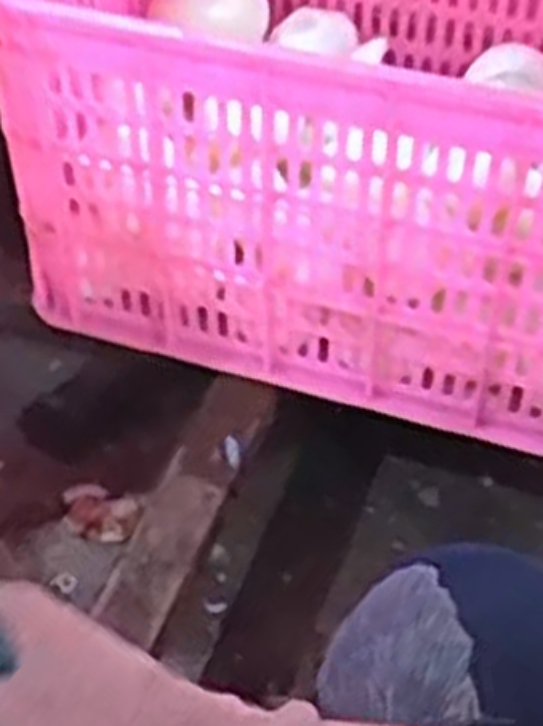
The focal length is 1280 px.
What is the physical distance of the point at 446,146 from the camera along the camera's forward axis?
0.816m

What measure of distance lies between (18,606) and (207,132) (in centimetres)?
54.6

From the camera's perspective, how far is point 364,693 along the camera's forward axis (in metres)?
0.425

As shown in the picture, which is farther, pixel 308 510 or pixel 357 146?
pixel 308 510

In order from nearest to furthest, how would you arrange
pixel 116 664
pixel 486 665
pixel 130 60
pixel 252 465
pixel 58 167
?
pixel 116 664, pixel 486 665, pixel 130 60, pixel 58 167, pixel 252 465

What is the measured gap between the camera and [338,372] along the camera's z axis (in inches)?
39.01

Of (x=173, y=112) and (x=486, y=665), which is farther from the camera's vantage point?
(x=173, y=112)

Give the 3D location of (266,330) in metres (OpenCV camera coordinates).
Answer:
(-0.004, -0.023, 0.983)

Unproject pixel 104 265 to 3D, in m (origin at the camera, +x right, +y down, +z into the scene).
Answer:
(-0.127, -0.073, 0.983)

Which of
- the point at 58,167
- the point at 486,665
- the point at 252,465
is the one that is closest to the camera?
the point at 486,665

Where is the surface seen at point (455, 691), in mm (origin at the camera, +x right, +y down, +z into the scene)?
(60, 107, 409)

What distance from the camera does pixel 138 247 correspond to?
3.142ft

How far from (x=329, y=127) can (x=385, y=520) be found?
376 mm

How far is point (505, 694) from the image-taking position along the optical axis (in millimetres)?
410

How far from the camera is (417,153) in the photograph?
824 mm

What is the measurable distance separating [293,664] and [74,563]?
19.7cm

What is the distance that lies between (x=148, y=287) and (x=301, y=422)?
194mm

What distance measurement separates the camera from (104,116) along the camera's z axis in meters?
0.868

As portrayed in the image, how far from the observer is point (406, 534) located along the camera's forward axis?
41.33 inches

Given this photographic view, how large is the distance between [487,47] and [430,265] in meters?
0.349

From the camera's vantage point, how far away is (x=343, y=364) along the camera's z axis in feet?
3.230

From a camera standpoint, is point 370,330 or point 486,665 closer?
point 486,665

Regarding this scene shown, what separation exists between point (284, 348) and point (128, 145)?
0.205 metres
